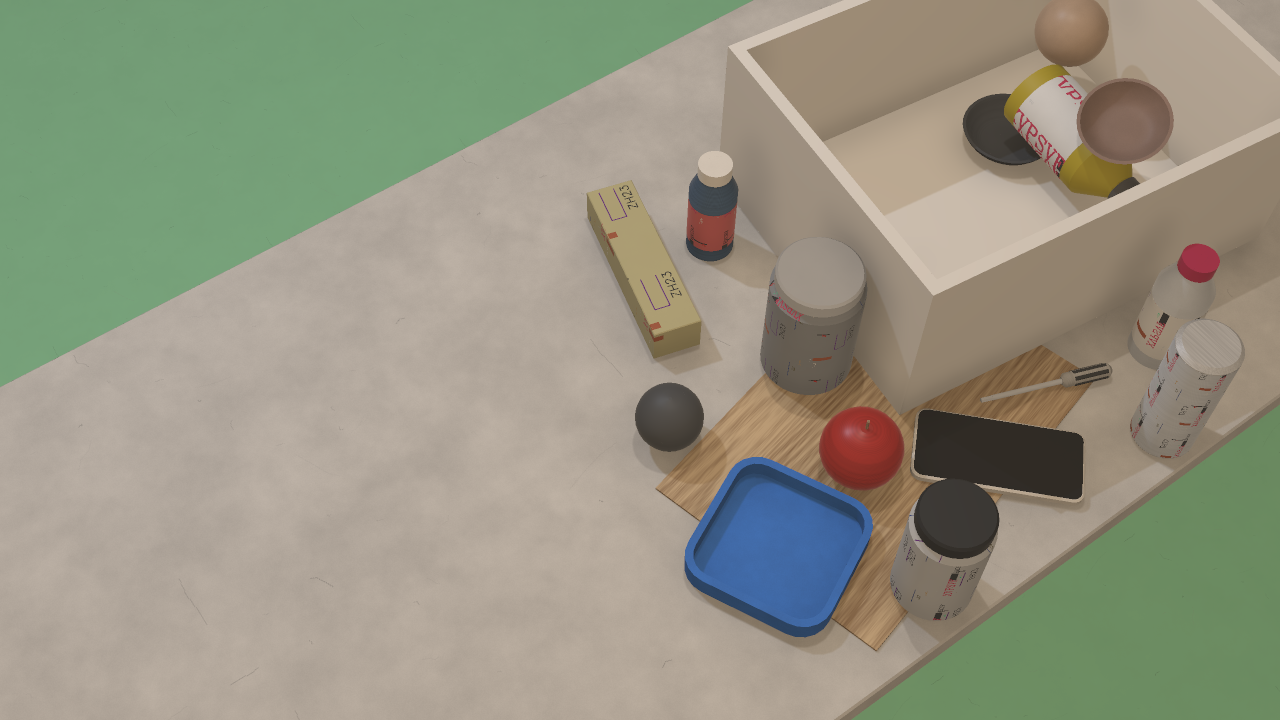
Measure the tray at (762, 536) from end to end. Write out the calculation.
True span ≈ 12.5 cm
Opposite edges: (707, 509), (849, 580)
Span in the image = √((849 - 707)² + (580 - 509)²) = 159 px
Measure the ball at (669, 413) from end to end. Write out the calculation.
True span ≈ 5.5 cm
Opposite edges: (669, 383), (669, 451)
Span in the image = 451 - 383 = 68 px
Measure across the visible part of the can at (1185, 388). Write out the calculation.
True span ≈ 5.1 cm
Opposite edges: (1156, 372), (1216, 405)
Span in the image = √((1216 - 1156)² + (405 - 372)²) = 68 px
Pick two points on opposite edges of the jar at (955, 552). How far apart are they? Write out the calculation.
True span ≈ 6.2 cm
Opposite edges: (903, 535), (986, 563)
Span in the image = √((986 - 903)² + (563 - 535)²) = 88 px
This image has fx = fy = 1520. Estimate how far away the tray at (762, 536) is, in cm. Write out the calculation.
Depth = focal length × true span / span in the image = 1520 × 12.5 / 159 = 119.5 cm
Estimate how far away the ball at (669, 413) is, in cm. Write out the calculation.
Depth = focal length × true span / span in the image = 1520 × 5.5 / 68 = 122.9 cm
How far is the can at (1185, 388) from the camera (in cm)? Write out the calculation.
Depth = focal length × true span / span in the image = 1520 × 5.1 / 68 = 114.0 cm
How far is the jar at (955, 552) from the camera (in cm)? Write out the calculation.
Depth = focal length × true span / span in the image = 1520 × 6.2 / 88 = 107.1 cm
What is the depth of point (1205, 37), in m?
1.333
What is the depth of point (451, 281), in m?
1.360
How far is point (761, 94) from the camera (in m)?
1.267
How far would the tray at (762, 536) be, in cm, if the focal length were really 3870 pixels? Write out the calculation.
Depth = focal length × true span / span in the image = 3870 × 12.5 / 159 = 304.2 cm
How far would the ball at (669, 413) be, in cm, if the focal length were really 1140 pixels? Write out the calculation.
Depth = focal length × true span / span in the image = 1140 × 5.5 / 68 = 92.2 cm
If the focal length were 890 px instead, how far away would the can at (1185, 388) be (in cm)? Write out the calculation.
Depth = focal length × true span / span in the image = 890 × 5.1 / 68 = 66.8 cm
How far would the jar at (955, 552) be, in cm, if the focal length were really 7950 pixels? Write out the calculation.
Depth = focal length × true span / span in the image = 7950 × 6.2 / 88 = 560.1 cm
